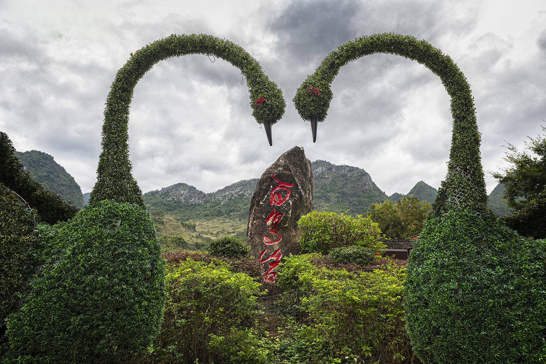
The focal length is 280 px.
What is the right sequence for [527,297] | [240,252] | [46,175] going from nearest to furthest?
[527,297] < [240,252] < [46,175]

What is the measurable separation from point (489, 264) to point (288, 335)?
404 centimetres

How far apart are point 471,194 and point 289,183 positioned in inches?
269

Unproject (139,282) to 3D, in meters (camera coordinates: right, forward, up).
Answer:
(-1.42, 2.96, -1.07)

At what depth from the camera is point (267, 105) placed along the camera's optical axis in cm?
427

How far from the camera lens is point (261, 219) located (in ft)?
31.9

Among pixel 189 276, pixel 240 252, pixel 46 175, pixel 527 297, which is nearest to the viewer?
pixel 527 297

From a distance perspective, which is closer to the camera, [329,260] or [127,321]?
[127,321]

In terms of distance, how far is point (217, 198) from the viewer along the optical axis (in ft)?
150

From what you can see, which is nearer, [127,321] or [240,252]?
[127,321]

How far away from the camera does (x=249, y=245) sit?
9.69 metres

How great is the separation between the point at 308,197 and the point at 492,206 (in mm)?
31557

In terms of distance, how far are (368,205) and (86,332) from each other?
36710 millimetres

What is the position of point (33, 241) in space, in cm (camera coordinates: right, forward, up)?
(-253, 295, -63)

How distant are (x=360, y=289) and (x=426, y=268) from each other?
1.29 m

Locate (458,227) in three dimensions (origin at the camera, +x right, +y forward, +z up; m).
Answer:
(2.04, 3.07, -0.50)

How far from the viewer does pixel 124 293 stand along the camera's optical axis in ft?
9.27

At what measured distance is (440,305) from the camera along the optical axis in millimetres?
2795

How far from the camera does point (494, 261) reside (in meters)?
2.78

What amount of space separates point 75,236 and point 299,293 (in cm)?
532

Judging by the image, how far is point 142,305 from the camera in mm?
2957

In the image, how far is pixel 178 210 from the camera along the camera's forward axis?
4012 cm
